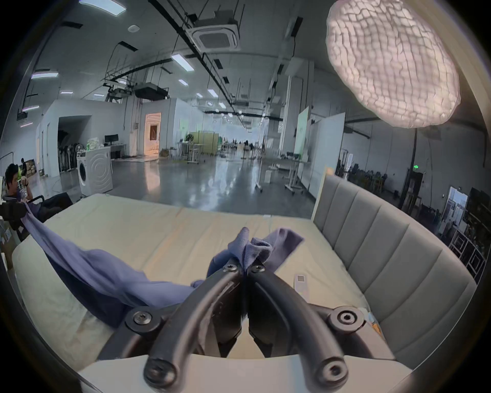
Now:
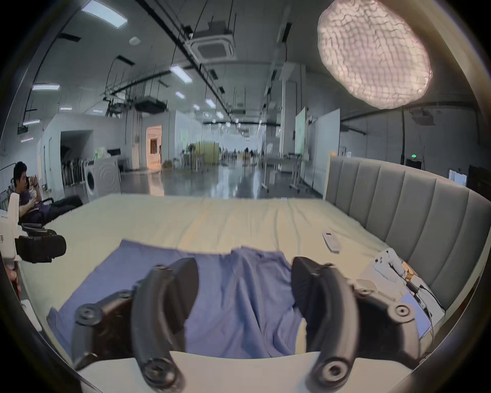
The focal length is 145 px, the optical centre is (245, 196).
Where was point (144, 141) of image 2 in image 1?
[143, 128]
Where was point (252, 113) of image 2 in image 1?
[256, 106]
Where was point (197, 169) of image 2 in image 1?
[193, 159]
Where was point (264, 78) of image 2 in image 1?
[270, 71]
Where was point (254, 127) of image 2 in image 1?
[256, 119]
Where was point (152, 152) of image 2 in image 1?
[151, 138]
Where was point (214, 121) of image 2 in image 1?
[217, 110]
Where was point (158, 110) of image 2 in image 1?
[158, 97]
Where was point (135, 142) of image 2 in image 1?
[134, 129]
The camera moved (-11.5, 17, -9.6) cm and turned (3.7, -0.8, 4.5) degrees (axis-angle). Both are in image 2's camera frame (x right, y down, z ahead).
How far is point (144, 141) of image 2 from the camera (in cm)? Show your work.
In image 1: (143, 128)
Lens distortion: too large to triangulate
Estimated depth ≈ 603.6 cm
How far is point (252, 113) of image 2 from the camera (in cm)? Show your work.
In image 1: (256, 106)
Lens distortion: too large to triangulate
Estimated depth ≈ 709.4 cm
